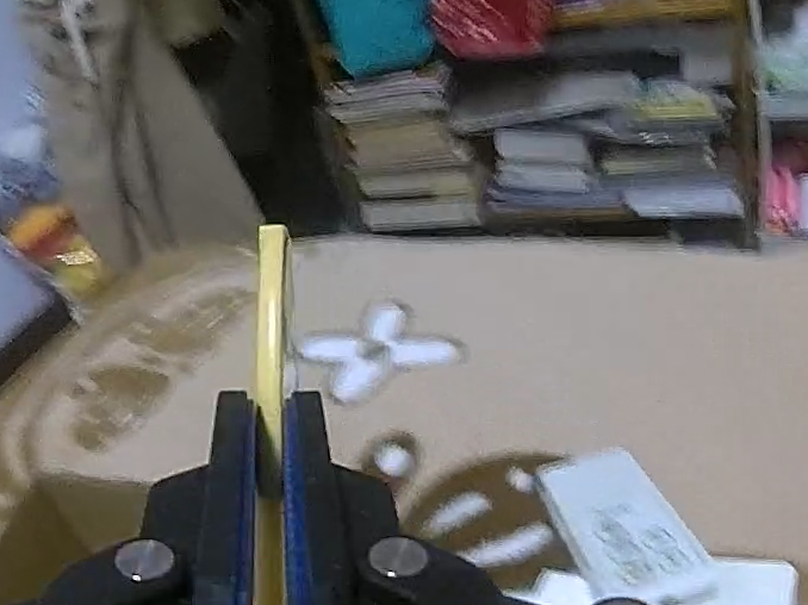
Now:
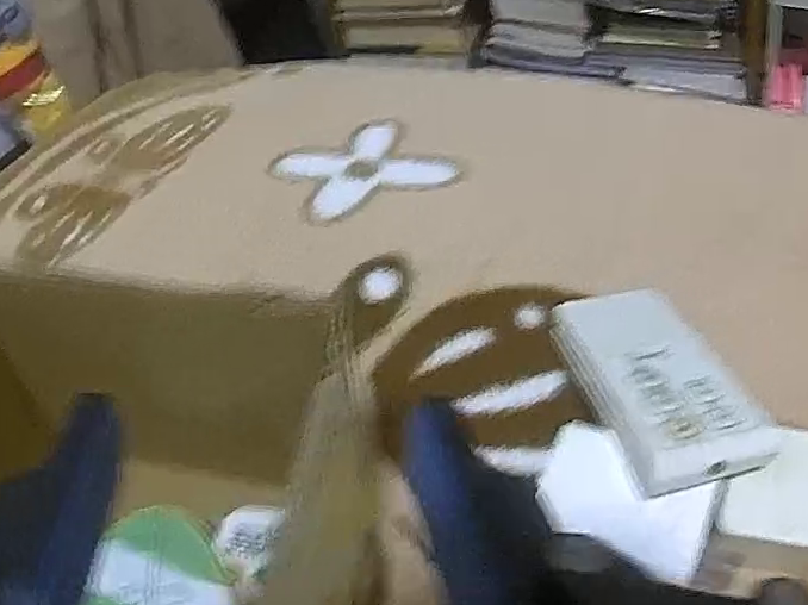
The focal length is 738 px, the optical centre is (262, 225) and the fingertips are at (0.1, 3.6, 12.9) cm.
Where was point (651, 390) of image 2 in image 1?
[614, 541]
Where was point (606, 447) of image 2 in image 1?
[577, 589]
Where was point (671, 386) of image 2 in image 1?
[631, 537]
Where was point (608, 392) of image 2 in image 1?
[581, 543]
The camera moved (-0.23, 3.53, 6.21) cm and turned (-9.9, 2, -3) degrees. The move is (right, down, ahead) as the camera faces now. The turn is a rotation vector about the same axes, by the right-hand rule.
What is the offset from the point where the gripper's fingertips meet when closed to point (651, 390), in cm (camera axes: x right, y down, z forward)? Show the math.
In image 1: (614, 541)
Lens distortion: too large to triangulate
Depth ≈ 22.1 cm
Right of the camera ≈ 13.2 cm
Down from the camera ≈ 5.6 cm
Offset = (right, down, depth) - fingertips = (13.2, 5.6, 22.1) - (0.1, 3.6, 12.9) = (13.1, 2.0, 9.2) cm
Between the fingers? no
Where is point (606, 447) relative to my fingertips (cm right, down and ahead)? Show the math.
In image 1: (577, 589)
Lens distortion: too large to triangulate
Depth ≈ 22.1 cm
Right of the camera ≈ 11.6 cm
Down from the camera ≈ 7.5 cm
Offset = (right, down, depth) - fingertips = (11.6, 7.5, 22.1) - (0.1, 3.6, 12.9) = (11.5, 3.9, 9.2) cm
Between the fingers? no
